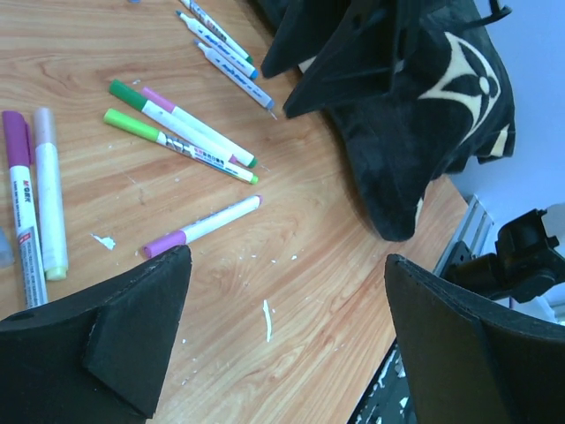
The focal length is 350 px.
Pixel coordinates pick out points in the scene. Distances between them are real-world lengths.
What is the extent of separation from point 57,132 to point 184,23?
0.22 meters

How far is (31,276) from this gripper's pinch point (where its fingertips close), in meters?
0.15

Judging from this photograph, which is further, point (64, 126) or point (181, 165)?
point (181, 165)

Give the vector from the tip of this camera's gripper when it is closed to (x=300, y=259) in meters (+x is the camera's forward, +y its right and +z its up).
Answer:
(0.191, 0.013, -0.025)

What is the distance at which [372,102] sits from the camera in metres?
0.42

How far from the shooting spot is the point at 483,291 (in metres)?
0.45

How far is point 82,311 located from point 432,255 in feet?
1.65

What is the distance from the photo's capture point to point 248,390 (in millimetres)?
250

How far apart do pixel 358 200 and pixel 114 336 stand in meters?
0.39

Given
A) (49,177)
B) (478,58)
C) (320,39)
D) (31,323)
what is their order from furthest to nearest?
(478,58)
(320,39)
(49,177)
(31,323)

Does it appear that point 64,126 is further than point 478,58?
No

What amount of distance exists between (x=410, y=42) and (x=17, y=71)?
28.3 cm

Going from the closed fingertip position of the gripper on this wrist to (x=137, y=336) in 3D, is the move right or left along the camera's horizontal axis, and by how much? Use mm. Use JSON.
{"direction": "left", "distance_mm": 43}

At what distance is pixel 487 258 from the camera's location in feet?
1.50

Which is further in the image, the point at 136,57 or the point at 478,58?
the point at 478,58

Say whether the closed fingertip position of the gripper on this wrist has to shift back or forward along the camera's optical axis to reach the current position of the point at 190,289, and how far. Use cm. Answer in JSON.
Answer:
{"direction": "forward", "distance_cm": 10.8}

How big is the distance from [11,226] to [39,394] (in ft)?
0.61

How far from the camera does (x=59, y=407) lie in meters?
0.07

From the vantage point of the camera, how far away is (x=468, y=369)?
0.08 metres

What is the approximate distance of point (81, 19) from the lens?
30.5 centimetres

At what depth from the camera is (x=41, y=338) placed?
0.199 feet

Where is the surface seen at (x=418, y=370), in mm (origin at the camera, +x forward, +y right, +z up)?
(108, 41, -49)

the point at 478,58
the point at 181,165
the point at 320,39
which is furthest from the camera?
the point at 478,58

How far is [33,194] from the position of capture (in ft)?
0.72

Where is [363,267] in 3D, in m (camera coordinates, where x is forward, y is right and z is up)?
(0.396, 0.086, -0.060)

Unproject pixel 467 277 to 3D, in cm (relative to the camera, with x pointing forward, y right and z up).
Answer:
(46.8, 24.5, -8.6)

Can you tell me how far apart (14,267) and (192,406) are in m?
0.14
